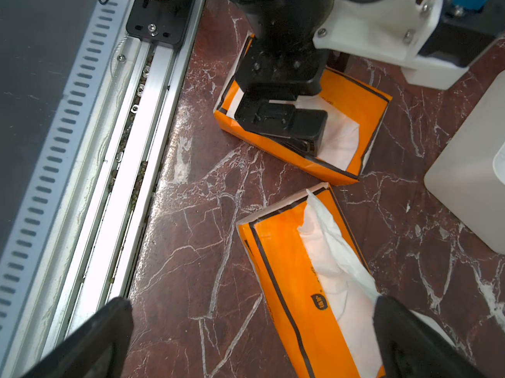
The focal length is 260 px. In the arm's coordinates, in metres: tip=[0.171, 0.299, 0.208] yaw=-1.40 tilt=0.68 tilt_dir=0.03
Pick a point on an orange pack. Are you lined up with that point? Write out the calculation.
Orange pack: at (309, 332)
Spot straight below the gripper: (230, 249)
Error right in the image ≈ 0.062 m
Error up in the image ≈ -0.053 m
Image right, in the arm's axes = (cos(yaw), sin(yaw)) = (cos(-1.40), sin(-1.40)) = (0.170, -0.985)
Image up, in the arm's axes = (-sin(yaw), cos(yaw)) = (0.985, 0.170)
Move = error right * image right + error up * image up = 0.062 * (0.170, -0.985) + (-0.053) * (0.985, 0.170) = (-0.042, -0.070) m
New position = tip + move = (0.171, 0.299) + (-0.042, -0.070) = (0.129, 0.229) m
Distance to move = sqrt((-0.042)^2 + (-0.070)^2) = 0.082 m
Lined up (within 0.02 m)? 0.082 >= 0.02, so no
